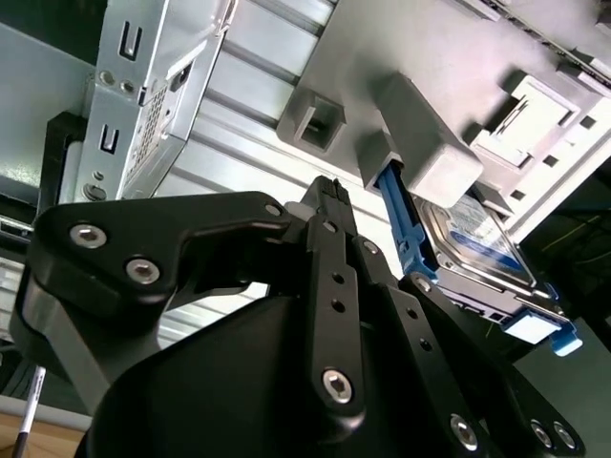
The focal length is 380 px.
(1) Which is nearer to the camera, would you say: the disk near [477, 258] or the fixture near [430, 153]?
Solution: The fixture.
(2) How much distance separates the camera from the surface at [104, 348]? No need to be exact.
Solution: 66 mm.
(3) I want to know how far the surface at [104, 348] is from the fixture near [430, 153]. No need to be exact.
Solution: 158 mm.
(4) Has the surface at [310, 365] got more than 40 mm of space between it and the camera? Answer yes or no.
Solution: Yes.
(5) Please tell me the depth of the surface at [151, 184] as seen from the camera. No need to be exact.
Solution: 251 mm.
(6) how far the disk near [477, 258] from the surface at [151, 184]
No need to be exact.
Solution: 212 mm.
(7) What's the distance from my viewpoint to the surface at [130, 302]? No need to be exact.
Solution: 67 mm.
